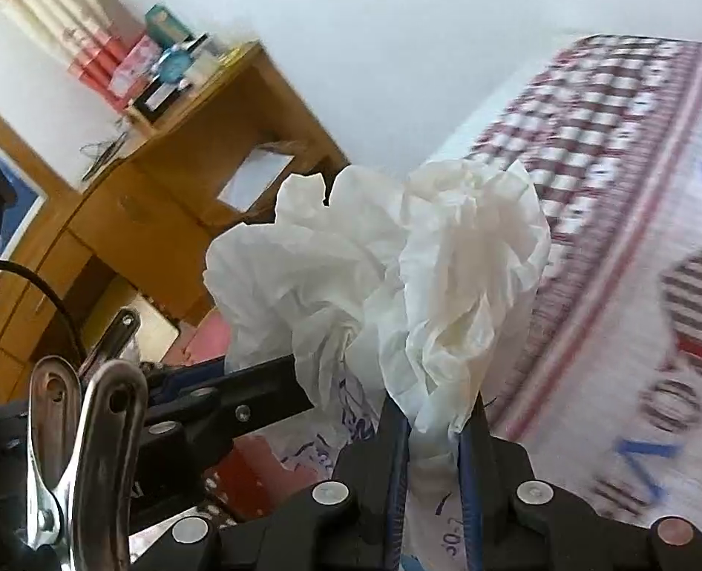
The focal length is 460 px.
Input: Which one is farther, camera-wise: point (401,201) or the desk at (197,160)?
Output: desk at (197,160)
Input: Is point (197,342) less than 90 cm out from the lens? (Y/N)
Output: N
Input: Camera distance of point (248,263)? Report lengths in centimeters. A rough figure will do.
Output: 14
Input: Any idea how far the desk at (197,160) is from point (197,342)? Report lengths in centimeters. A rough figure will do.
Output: 84
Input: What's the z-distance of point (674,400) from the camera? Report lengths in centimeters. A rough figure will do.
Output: 16
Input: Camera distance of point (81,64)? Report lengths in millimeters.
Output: 1479
